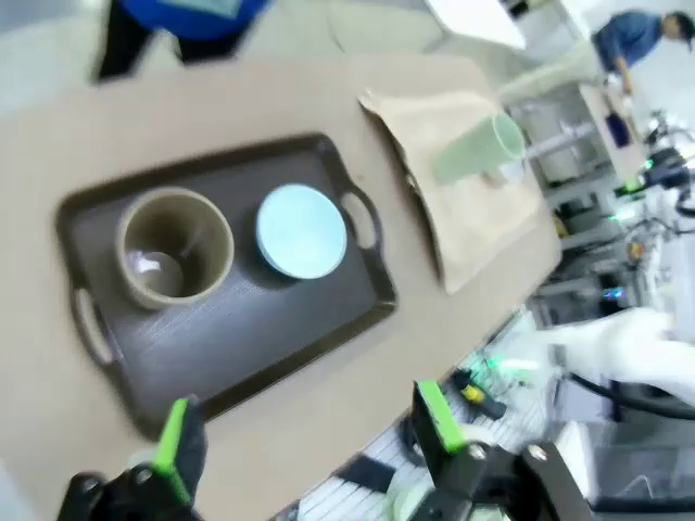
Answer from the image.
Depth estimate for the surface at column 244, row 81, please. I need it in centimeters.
52.2cm.
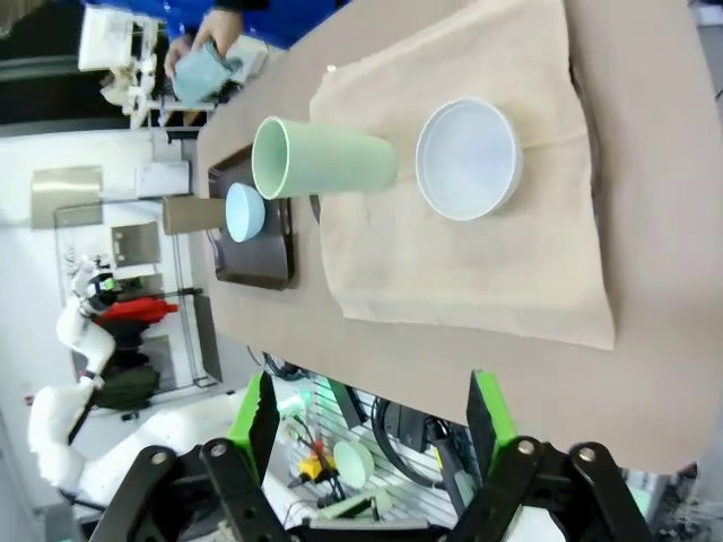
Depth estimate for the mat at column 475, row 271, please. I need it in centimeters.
41.6cm.
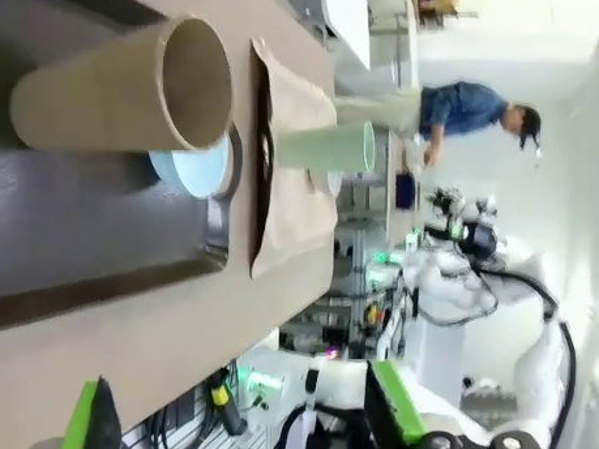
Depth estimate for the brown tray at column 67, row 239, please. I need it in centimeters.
37.8cm.
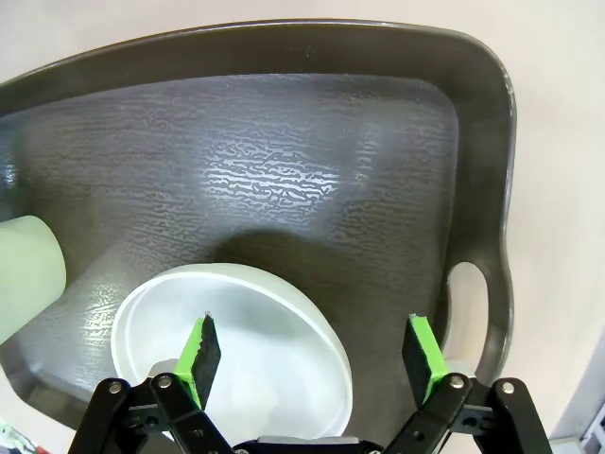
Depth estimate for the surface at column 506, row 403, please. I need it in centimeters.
8.0cm.
